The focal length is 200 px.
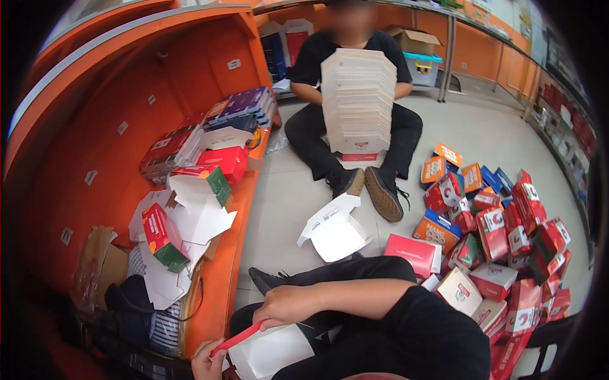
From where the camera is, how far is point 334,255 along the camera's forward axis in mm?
662

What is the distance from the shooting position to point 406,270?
0.438 meters

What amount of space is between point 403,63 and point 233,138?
0.863m

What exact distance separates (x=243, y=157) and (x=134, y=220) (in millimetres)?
677

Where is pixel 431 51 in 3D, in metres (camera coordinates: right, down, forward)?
(0.938, -1.075, 0.901)

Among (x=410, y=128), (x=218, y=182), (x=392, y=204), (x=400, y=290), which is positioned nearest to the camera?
(x=400, y=290)

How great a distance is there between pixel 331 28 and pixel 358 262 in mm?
932

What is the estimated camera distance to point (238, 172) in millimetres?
594

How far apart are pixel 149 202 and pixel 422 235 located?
1.210m

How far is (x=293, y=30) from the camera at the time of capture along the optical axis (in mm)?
1301

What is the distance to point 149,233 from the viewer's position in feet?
1.201

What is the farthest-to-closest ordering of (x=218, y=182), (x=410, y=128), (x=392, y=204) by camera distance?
(x=410, y=128), (x=392, y=204), (x=218, y=182)

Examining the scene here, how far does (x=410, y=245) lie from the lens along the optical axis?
0.557 meters

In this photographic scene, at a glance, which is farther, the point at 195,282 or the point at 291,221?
the point at 291,221

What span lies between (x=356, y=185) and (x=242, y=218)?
47.4cm

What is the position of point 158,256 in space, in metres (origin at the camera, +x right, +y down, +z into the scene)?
(-0.345, 0.140, 0.352)

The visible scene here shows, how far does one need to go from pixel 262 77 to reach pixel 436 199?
109.2 cm

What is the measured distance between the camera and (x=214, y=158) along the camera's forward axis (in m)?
0.590

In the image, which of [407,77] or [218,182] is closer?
[218,182]

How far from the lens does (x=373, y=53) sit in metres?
0.524

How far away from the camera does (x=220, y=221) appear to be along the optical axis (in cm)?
51.1

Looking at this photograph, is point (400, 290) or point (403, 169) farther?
point (403, 169)

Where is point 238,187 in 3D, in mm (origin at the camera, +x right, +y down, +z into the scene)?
(-259, -38, 736)
